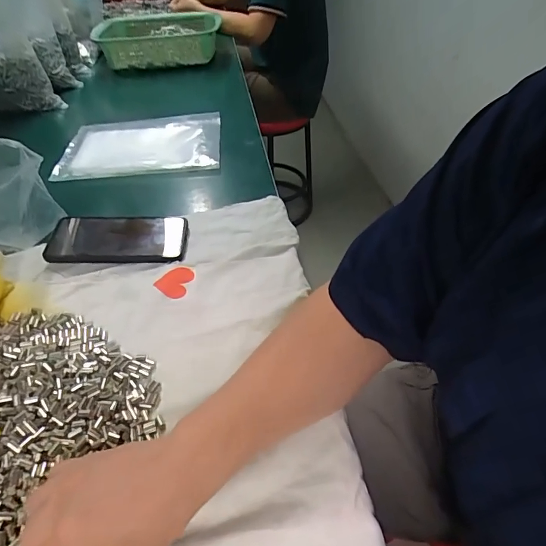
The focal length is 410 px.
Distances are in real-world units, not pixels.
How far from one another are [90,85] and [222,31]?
0.40m

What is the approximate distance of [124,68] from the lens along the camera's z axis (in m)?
0.98

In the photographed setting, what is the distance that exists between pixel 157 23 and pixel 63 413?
44.12 inches

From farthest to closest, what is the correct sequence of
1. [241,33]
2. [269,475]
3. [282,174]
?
1. [282,174]
2. [241,33]
3. [269,475]

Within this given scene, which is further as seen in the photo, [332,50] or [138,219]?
[332,50]

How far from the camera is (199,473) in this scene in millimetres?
264

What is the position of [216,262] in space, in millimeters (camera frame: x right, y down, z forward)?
(-66, -12, 478)

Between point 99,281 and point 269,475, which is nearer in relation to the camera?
point 269,475

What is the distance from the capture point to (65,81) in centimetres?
90.3

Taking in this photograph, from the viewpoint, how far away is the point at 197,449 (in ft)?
0.89

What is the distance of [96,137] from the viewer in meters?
0.73

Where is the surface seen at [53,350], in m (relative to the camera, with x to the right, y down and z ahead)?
(-0.212, 0.075, 0.398)

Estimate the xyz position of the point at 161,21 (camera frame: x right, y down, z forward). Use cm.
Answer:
(-30.3, -68.5, 112.1)

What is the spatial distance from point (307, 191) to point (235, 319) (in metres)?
1.40

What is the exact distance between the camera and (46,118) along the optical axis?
0.86m

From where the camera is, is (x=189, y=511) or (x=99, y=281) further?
(x=99, y=281)

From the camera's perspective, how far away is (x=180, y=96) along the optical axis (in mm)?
1014

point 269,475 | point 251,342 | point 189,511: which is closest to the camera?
point 189,511

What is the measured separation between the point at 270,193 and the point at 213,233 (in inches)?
4.51

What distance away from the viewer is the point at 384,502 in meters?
0.47

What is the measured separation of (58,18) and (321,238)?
4.336ft

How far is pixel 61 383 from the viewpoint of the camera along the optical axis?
0.36m

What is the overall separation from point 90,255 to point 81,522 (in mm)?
319
